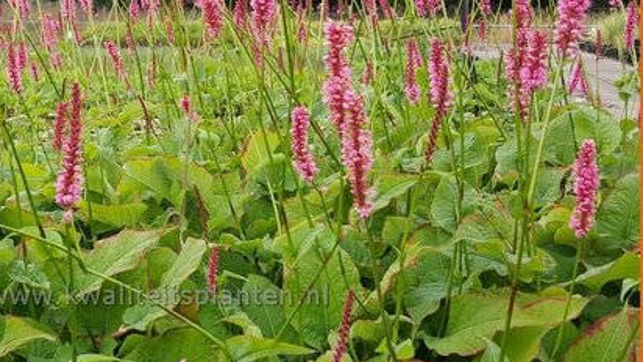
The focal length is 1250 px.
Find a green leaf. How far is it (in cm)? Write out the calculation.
Position in the image: (492, 319)
Opposite edges: (425, 337), (584, 298)
Size in pixels = √((584 - 425)² + (337 - 298)²) = 164 px
True size ≈ 12.7 cm
Distance = focal length · true size / size in pixels = 1250 · 12.7 / 164 = 96.8 cm
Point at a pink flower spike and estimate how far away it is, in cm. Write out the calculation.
Position in the image: (72, 158)
Opposite edges: (69, 217), (77, 83)
Size in pixels = √((77 - 69)² + (217 - 83)²) = 134 px
True size ≈ 9.3 cm
Distance = focal length · true size / size in pixels = 1250 · 9.3 / 134 = 86.8 cm
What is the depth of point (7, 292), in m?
1.07
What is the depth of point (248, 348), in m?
0.89
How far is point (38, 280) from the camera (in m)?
1.03
